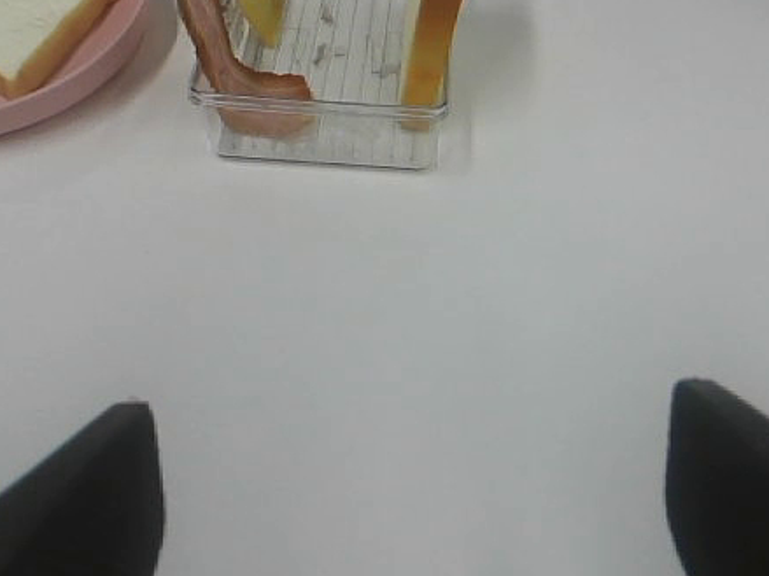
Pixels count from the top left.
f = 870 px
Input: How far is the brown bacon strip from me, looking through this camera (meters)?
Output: about 0.441m
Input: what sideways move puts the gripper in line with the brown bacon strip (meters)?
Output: left by 0.093m
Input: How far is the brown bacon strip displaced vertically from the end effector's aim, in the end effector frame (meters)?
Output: up by 0.015m
